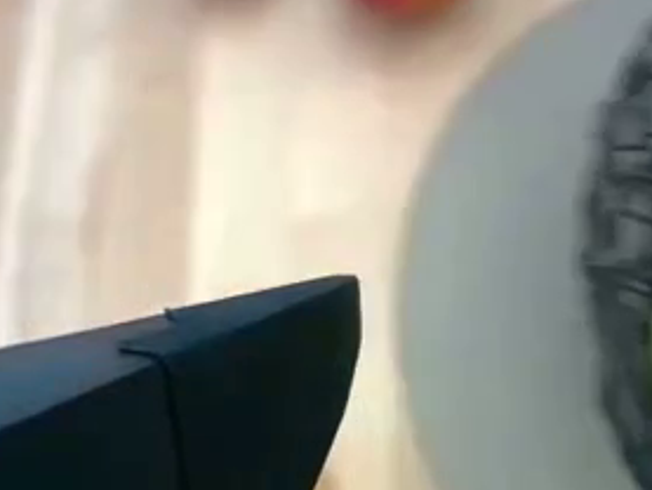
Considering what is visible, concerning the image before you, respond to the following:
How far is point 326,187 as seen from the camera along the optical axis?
39.2 cm

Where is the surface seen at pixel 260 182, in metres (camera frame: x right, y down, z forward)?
(-0.031, -0.032, 0.398)

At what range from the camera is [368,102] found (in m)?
0.400

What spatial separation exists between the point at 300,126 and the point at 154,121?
0.247 ft

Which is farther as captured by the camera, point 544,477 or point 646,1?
point 646,1

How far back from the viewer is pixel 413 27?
408mm

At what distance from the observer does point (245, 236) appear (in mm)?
392

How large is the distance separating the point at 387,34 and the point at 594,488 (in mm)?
252

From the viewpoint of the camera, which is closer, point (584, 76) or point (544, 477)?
point (544, 477)

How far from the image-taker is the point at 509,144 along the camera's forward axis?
1.248ft

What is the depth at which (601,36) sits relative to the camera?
38.7cm

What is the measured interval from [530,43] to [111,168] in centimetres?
22.5

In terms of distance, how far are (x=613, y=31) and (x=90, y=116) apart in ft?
0.915

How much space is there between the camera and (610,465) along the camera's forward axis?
33.3 centimetres

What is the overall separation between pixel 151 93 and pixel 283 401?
14.02 inches

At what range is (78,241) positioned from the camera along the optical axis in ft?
1.328

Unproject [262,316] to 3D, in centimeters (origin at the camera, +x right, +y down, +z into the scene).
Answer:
(-0.6, 0.7, 8.3)

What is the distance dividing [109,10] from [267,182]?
136mm

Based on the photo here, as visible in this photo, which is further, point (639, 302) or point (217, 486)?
point (639, 302)

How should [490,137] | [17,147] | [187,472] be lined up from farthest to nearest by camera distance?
[17,147] → [490,137] → [187,472]

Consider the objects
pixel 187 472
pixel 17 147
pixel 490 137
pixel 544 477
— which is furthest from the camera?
pixel 17 147

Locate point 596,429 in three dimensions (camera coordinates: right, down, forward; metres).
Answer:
(0.123, 0.085, 0.338)

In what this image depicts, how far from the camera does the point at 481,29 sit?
0.401 meters
